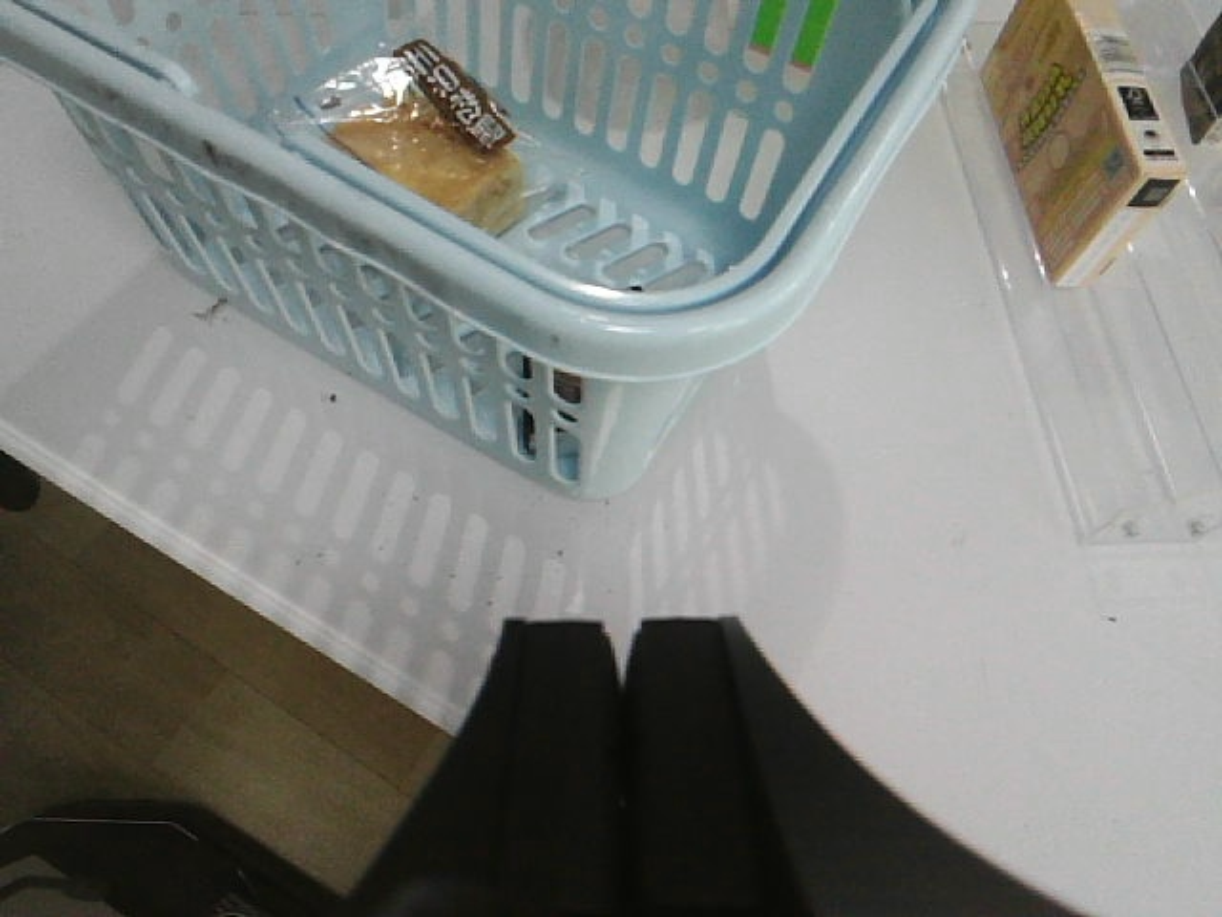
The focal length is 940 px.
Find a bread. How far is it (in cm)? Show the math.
Location: (409, 144)
Edge pixels: (366, 119), (522, 204)
Span in pixels = √((522 − 366)² + (204 − 119)²) = 178 px
True span ≈ 7.9 cm
Distance from the camera = focal length × true span ÷ span in pixels = 940 × 7.9 ÷ 178 = 41.7 cm
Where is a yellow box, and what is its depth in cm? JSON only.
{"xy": [1093, 153], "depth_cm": 45.0}
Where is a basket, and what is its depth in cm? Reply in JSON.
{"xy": [707, 163], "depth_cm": 44.7}
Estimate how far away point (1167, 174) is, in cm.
41.9
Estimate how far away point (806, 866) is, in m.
0.068
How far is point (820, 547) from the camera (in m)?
0.416
